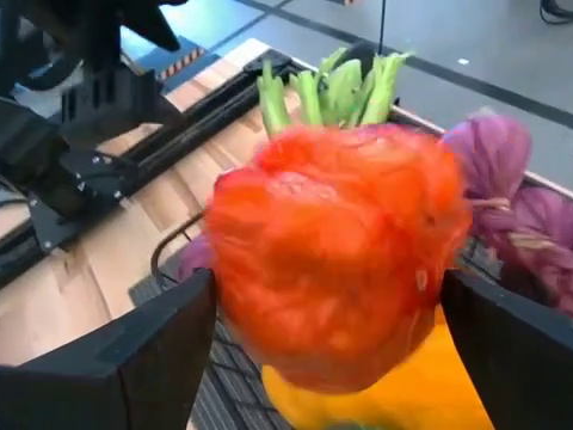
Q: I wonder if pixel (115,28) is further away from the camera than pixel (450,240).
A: yes
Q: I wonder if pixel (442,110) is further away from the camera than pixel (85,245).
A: yes
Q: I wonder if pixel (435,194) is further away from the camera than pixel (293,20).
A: no
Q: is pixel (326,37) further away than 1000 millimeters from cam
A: yes
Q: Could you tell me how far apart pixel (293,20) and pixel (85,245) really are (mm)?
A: 2386
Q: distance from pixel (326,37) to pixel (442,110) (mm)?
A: 972
